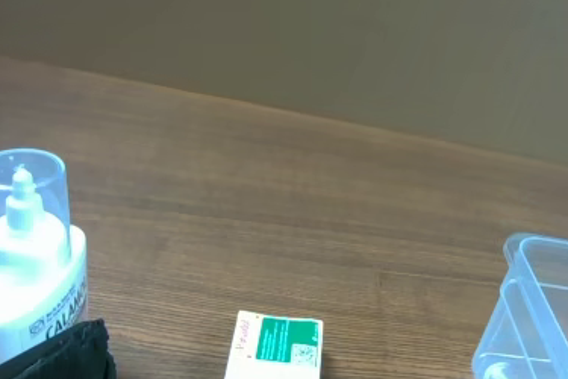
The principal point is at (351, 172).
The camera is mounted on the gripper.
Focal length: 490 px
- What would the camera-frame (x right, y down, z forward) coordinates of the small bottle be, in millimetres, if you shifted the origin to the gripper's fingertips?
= (-124, 15, 91)
